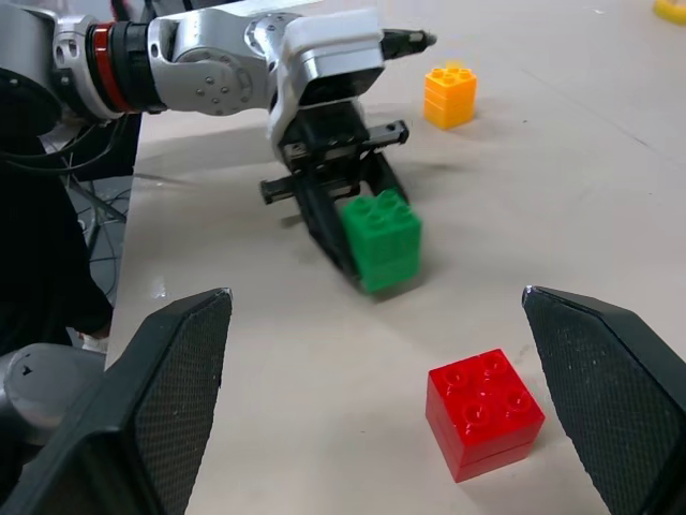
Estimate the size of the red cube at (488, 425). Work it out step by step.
Actual span ≈ 4.5 cm
Edges: (464, 360), (503, 466)
Apparent span = √((503 − 464)² + (466 − 360)²) = 113 px
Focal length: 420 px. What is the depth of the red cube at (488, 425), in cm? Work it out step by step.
Distance = focal length × actual span ÷ apparent span = 420 × 4.5 ÷ 113 = 16.7 cm
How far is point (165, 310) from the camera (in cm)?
8.1
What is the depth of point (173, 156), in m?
0.378
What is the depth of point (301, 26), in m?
0.190
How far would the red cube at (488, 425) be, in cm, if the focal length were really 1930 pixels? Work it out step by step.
Distance = focal length × actual span ÷ apparent span = 1930 × 4.5 ÷ 113 = 76.9 cm
